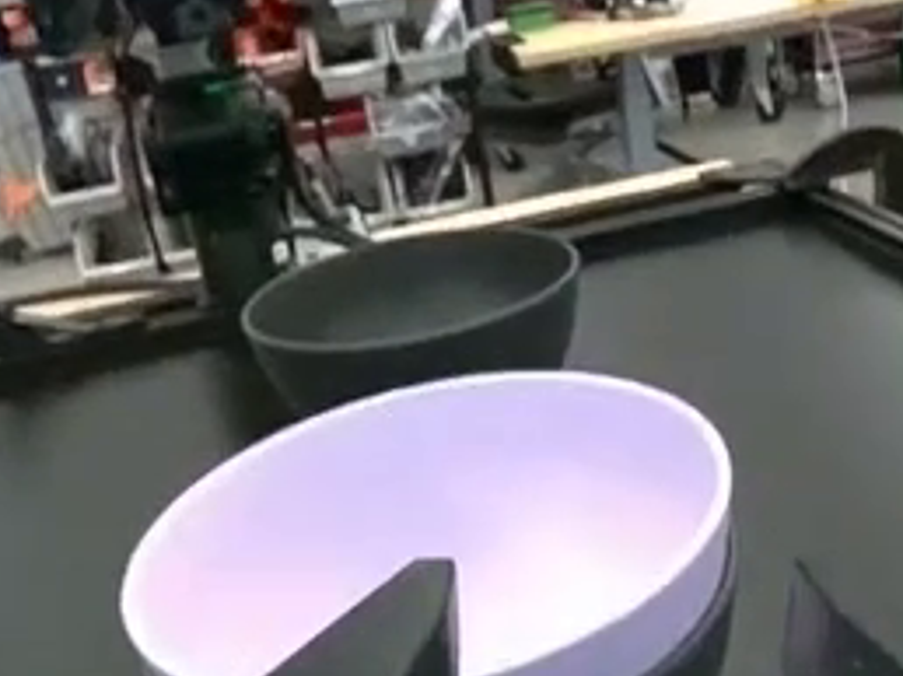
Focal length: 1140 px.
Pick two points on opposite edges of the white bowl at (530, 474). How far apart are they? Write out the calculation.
Physical span ≈ 13.7 cm
Edges: (147, 669), (728, 475)
Span in pixels = sqrt((728 - 147)^2 + (669 - 475)^2) = 613 px
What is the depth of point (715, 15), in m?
2.474
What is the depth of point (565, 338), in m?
0.489
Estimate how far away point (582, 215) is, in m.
0.796
